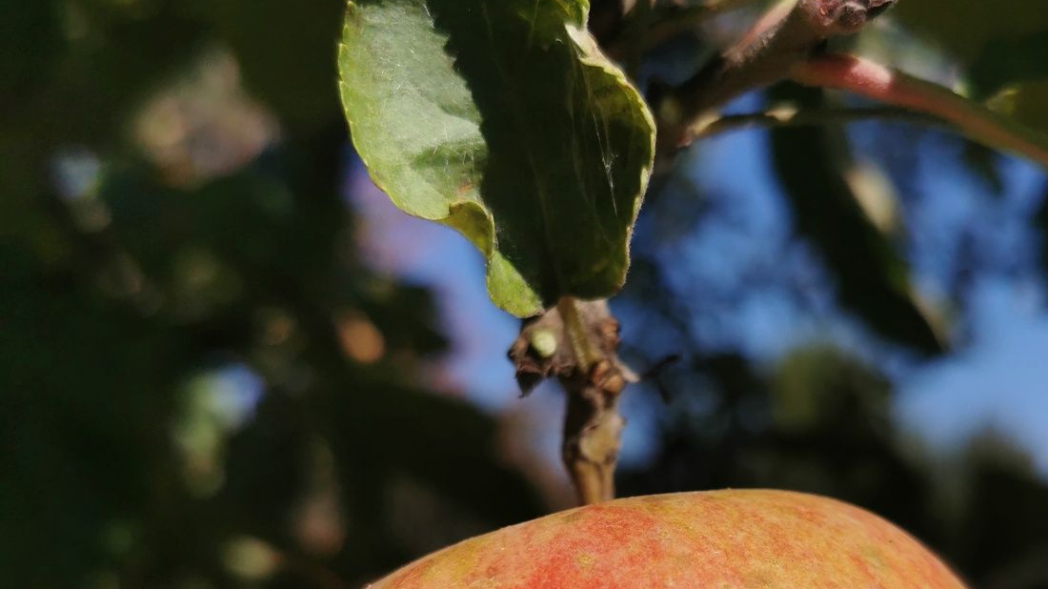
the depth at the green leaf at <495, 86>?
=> 18.0 cm.
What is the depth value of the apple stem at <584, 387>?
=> About 20.0 cm.
